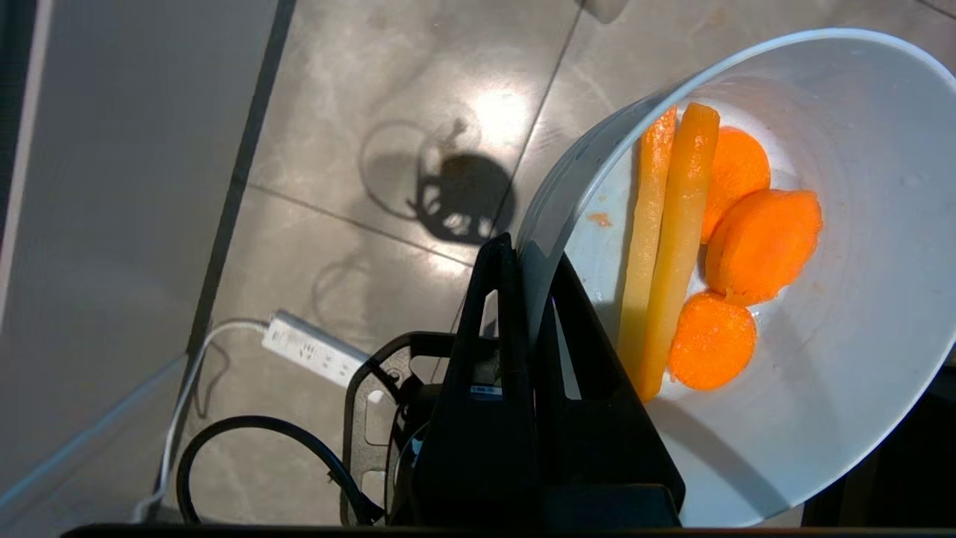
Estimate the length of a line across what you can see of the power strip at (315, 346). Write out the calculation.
Real size: about 6.3 cm
Edges: (305, 367), (323, 331)
Size in pixels = sqrt((323 - 305)^2 + (367 - 331)^2) = 40 px
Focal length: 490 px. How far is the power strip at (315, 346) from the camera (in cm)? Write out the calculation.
Depth = focal length * real size / size in pixels = 490 * 6.3 / 40 = 77.2 cm
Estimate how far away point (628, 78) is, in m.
0.706
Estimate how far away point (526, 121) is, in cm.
71.5
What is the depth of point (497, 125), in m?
0.715
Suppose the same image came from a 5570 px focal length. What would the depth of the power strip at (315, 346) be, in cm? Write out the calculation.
Depth = focal length * real size / size in pixels = 5570 * 6.3 / 40 = 877.3 cm
